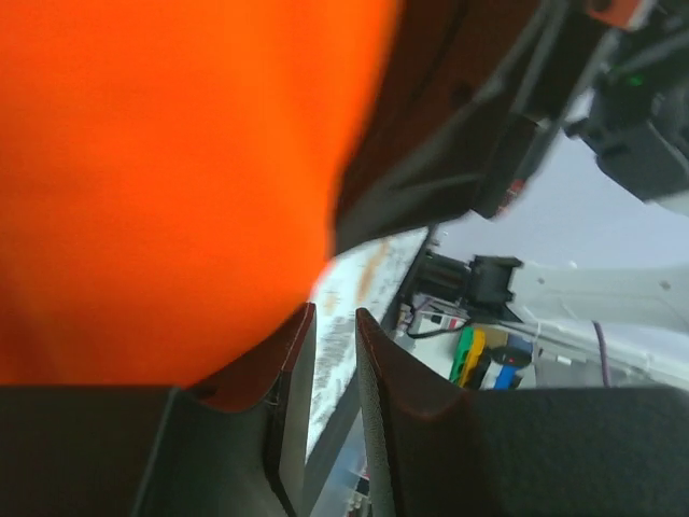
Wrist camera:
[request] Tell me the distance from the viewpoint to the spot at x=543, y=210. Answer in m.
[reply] 0.77
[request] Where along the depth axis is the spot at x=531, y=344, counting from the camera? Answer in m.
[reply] 1.01
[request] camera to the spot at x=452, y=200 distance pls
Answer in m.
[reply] 0.19
